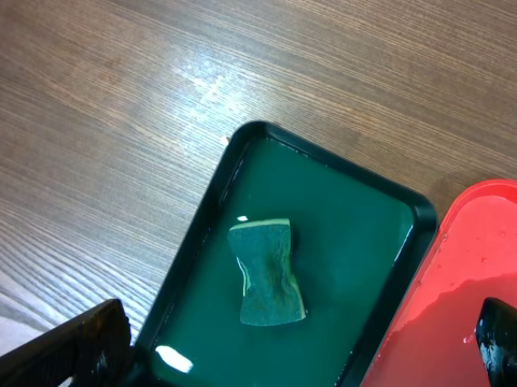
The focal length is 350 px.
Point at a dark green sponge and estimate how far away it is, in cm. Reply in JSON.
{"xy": [259, 240], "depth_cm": 29.7}
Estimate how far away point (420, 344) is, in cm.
32.1
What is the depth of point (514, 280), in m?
0.319
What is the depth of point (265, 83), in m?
0.334
